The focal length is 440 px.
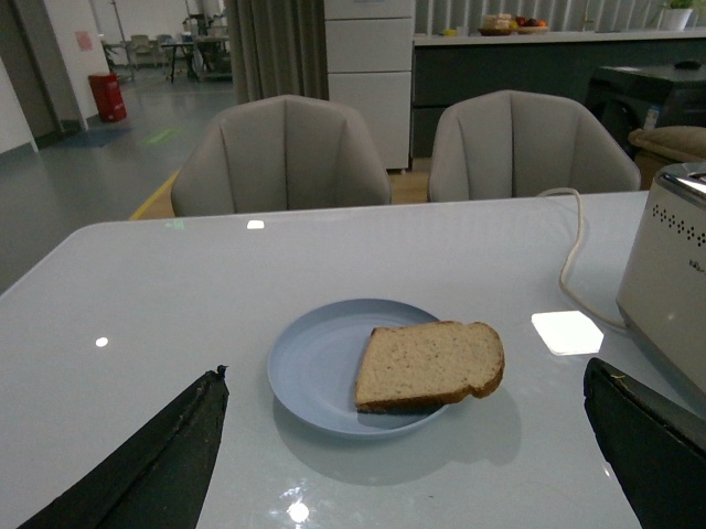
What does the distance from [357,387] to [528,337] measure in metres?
0.22

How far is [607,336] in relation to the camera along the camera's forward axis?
496 mm

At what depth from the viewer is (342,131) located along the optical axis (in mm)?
973

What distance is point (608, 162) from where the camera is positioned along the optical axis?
3.156ft

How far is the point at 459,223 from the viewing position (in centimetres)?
77.3

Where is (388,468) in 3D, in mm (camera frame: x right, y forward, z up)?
(29, 363, -164)

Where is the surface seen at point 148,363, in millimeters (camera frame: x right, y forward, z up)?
(-228, 487, -102)

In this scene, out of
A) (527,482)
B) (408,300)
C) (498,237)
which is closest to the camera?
(527,482)

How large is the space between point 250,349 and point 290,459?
0.16m

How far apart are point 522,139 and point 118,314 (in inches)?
35.38

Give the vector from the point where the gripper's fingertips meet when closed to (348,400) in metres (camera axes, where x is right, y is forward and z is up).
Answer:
(-0.014, 0.321, -0.103)

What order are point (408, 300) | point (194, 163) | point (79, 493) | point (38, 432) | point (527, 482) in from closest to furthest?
point (79, 493) < point (527, 482) < point (38, 432) < point (408, 300) < point (194, 163)

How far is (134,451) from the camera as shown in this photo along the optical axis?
69 mm

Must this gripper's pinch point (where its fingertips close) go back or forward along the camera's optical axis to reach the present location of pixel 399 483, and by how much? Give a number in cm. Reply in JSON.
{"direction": "forward", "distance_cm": 25.1}

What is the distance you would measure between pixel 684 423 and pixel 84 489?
10.0 cm

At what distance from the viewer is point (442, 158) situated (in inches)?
37.76

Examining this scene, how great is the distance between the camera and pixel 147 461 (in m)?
0.07

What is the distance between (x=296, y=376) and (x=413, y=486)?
0.16 metres

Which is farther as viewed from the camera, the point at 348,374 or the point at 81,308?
the point at 81,308

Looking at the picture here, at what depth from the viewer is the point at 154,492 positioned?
0.239 ft

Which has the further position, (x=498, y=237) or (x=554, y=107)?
(x=554, y=107)

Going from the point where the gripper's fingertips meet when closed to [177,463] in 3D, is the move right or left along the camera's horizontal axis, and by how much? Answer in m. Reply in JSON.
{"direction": "left", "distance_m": 0.041}

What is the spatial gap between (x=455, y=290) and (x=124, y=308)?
1.449 feet

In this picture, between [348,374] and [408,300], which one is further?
[408,300]

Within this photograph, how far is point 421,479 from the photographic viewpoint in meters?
0.35

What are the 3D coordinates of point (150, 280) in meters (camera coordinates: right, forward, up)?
(-0.298, 0.644, -0.014)

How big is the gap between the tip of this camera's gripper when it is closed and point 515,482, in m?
0.31
